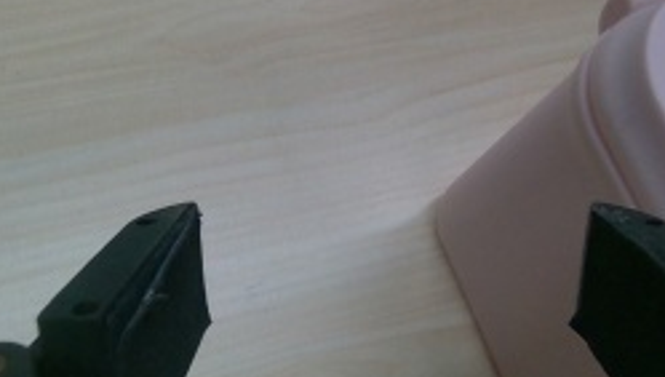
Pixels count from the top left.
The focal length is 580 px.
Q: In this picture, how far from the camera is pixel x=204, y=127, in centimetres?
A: That's 25.7 centimetres.
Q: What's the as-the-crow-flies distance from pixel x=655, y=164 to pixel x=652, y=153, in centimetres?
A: About 0.3 centimetres apart.
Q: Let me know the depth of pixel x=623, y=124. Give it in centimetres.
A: Approximately 14.7 centimetres.
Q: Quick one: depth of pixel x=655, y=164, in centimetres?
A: About 14.2 centimetres.
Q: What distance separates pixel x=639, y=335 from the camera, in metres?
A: Approximately 0.082 metres.
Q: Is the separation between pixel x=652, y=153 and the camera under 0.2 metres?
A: yes
